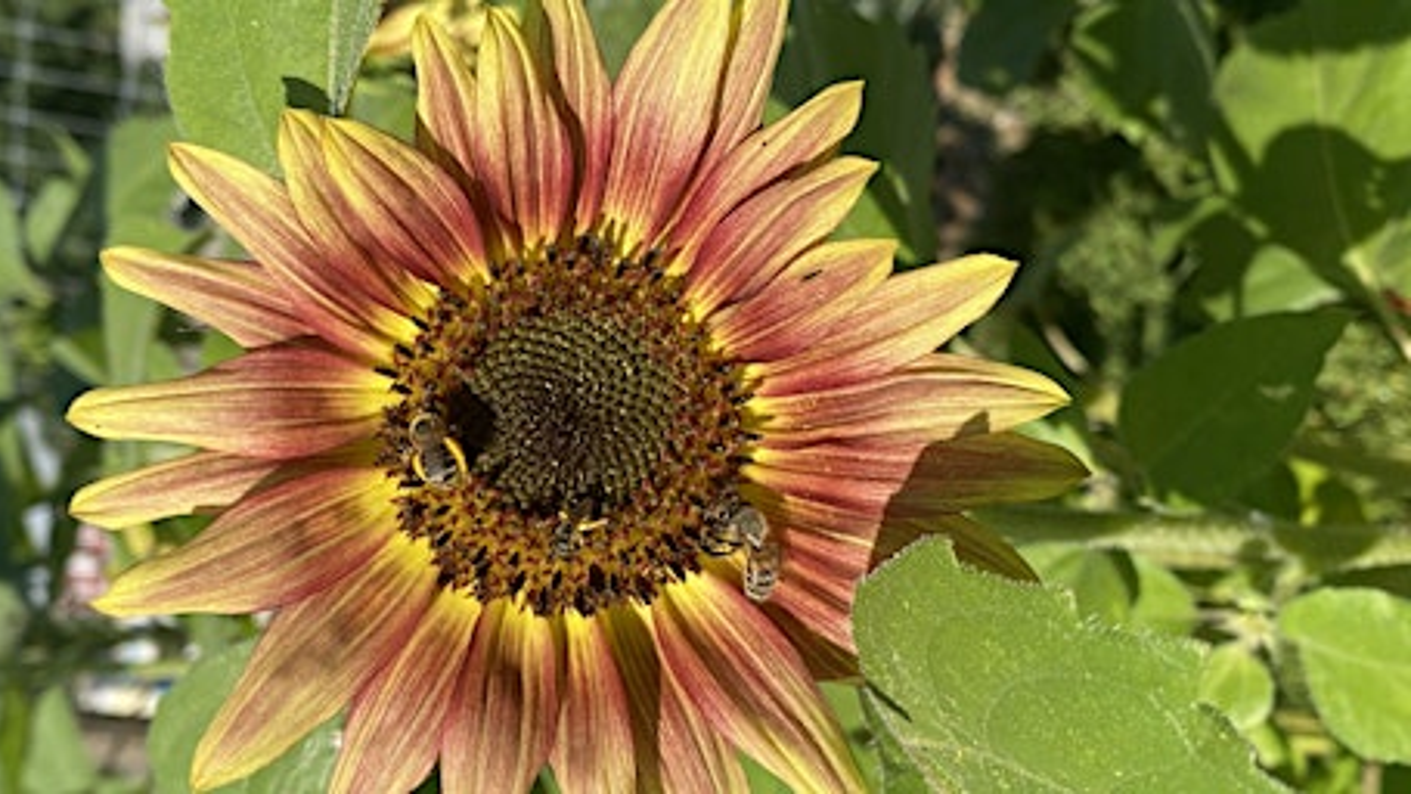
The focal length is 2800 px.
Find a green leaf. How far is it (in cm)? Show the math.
Location: (1226, 401)
Edge pixels: (1142, 466), (1344, 314)
Apparent span = √((1344 − 1142)² + (466 − 314)²) = 253 px
Real span ≈ 4.0 cm
Depth = focal length × real span ÷ apparent span = 2800 × 4.0 ÷ 253 = 44.3 cm
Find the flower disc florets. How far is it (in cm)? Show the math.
Location: (565, 432)
Edge pixels: (528, 603), (606, 246)
Apparent span = √((606 − 528)² + (603 − 246)²) = 365 px
Real span ≈ 5.2 cm
Depth = focal length × real span ÷ apparent span = 2800 × 5.2 ÷ 365 = 39.9 cm
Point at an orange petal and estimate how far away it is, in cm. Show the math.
Location: (249, 404)
Edge pixels: (66, 417), (395, 395)
Apparent span = √((395 − 66)² + (417 − 395)²) = 330 px
Real span ≈ 4.3 cm
Depth = focal length × real span ÷ apparent span = 2800 × 4.3 ÷ 330 = 36.5 cm
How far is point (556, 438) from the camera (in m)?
0.394
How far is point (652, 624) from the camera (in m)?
0.391
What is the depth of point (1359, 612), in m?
0.433
